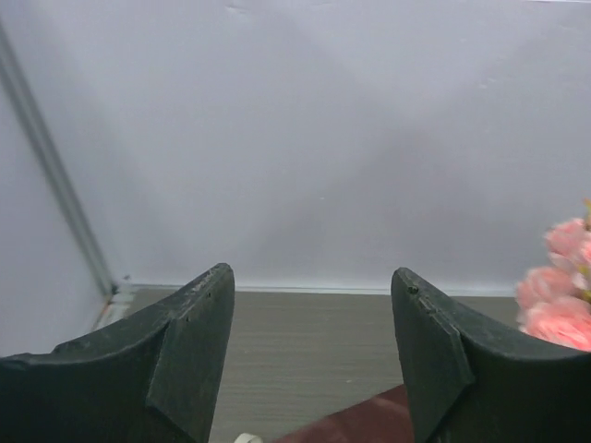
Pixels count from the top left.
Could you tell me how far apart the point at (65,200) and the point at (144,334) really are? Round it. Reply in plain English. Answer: The 3D distance between the point at (65,200) and the point at (144,334) comes to 80 cm.
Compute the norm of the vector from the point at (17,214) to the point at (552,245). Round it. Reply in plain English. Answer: The point at (17,214) and the point at (552,245) are 76 cm apart.
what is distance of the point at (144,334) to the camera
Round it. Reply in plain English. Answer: Measured from the camera, the point at (144,334) is 8 cm away.
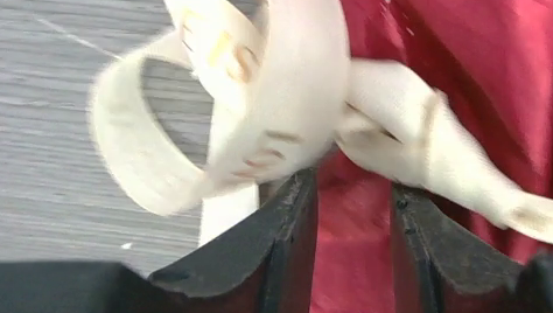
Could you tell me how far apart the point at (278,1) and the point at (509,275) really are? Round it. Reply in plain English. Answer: The 3D distance between the point at (278,1) and the point at (509,275) comes to 8 cm.
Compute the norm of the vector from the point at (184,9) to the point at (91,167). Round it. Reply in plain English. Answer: The point at (184,9) and the point at (91,167) are 9 cm apart.
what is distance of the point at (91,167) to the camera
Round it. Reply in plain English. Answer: Measured from the camera, the point at (91,167) is 20 cm away.
